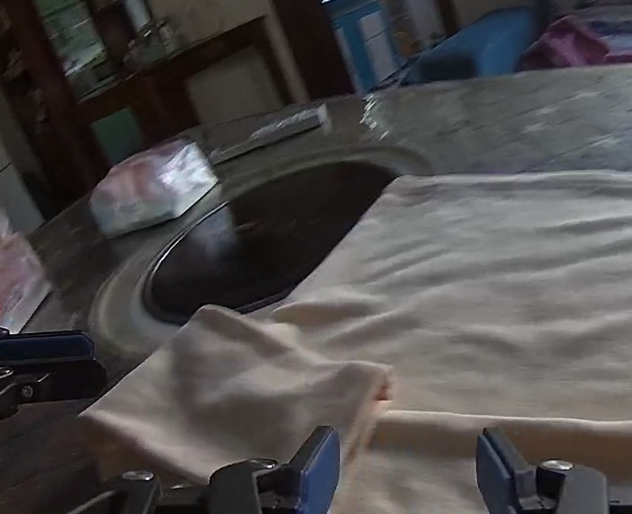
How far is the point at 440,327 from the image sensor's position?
264 millimetres

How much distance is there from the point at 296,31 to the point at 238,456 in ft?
8.55

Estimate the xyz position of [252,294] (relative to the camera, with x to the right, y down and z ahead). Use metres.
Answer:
(-0.044, 0.025, 0.386)

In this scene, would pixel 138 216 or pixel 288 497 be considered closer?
pixel 288 497

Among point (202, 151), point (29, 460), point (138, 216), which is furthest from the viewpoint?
point (202, 151)

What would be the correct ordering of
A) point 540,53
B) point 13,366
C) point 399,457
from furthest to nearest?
point 540,53 > point 13,366 > point 399,457

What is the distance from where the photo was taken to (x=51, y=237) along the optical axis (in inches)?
31.22

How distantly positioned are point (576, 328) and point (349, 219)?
0.23m

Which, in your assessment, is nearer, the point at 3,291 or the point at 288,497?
the point at 288,497

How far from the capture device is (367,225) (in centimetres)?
38.4

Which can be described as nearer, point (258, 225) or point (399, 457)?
point (399, 457)

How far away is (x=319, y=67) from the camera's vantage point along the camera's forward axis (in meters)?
2.66

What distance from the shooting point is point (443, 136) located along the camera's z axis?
1.633ft

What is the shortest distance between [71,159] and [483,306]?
4539 mm

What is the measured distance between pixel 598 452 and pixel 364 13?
3548mm

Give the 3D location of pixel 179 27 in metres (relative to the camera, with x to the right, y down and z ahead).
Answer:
(-0.785, -1.265, 2.848)

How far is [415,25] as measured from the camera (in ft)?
14.03

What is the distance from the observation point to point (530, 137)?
1.408 feet

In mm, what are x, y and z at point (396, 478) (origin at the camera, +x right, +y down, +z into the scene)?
(28, 81, 192)

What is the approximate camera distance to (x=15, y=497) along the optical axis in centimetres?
29.1

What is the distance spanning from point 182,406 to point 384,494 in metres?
0.12

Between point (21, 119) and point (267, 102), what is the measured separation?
2.94 meters

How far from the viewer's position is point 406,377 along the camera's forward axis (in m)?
0.24
